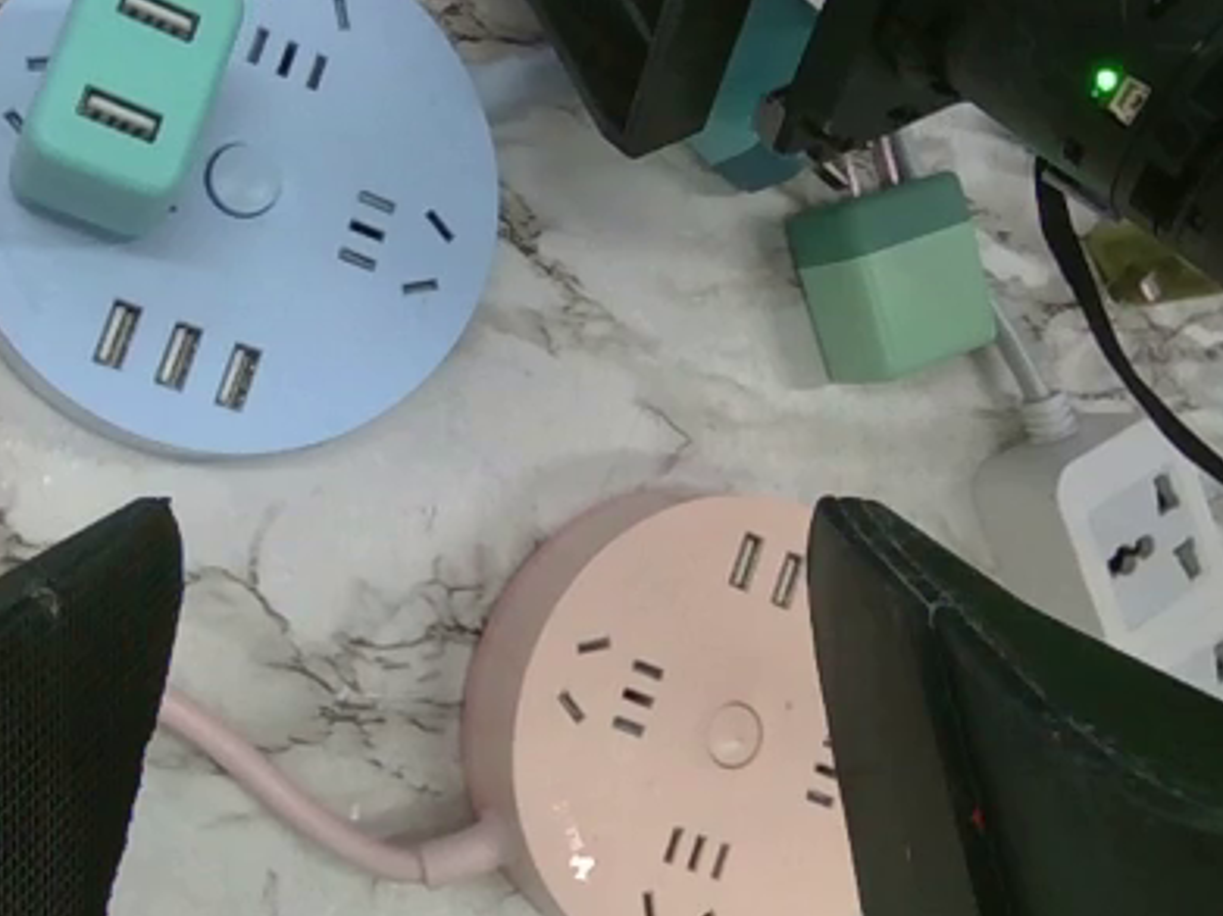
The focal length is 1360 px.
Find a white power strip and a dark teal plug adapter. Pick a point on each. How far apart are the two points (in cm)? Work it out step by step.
White power strip: pixel (1096, 504), depth ≈ 34.8 cm
Dark teal plug adapter: pixel (154, 10), depth ≈ 21.9 cm
Gap in the image plane ≈ 22.4 cm
Depth gap = 34.8 − 21.9 = 12.9 cm
Total distance = √(gap in the image plane² + depth gap²) = √(22.4² + 12.9²) = 25.8 cm
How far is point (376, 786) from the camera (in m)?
0.30
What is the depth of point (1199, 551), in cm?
36.2
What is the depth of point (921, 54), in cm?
23.7
